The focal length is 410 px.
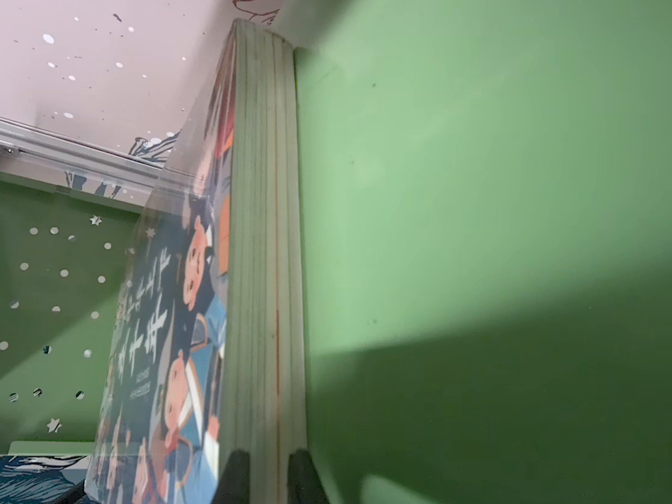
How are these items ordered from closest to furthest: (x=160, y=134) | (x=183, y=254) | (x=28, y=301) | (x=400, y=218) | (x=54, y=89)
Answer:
(x=400, y=218) < (x=183, y=254) < (x=28, y=301) < (x=54, y=89) < (x=160, y=134)

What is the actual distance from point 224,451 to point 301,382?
2.6 centimetres

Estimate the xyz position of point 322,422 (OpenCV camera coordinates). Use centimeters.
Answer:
(-0.4, 3.9, 10.3)

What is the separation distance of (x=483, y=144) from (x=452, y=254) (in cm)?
1.8

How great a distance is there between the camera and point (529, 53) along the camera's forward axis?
6.6cm

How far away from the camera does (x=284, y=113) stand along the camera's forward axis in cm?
13.8

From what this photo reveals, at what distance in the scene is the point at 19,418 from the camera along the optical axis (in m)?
0.27

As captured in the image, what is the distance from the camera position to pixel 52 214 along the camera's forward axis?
0.32 m

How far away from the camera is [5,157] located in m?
0.58

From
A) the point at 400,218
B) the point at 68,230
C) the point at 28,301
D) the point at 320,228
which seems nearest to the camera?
the point at 400,218

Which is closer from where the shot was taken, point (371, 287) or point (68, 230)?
point (371, 287)

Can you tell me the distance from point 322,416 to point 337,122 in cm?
7.5

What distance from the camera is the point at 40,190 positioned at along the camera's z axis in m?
0.32

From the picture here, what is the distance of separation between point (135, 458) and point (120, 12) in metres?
0.47

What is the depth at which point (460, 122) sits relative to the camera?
76 mm

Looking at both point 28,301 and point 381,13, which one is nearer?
point 381,13

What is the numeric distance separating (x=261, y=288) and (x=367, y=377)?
3.7 cm

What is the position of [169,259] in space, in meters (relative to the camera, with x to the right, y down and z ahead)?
(-0.074, 0.003, 0.171)

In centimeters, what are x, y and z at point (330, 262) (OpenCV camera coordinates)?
(-0.2, 0.3, 11.0)

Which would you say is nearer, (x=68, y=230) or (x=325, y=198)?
(x=325, y=198)

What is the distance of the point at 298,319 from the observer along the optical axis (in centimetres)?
11.5

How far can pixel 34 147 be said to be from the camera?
1.939 feet

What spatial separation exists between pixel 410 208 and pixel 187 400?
0.08 m
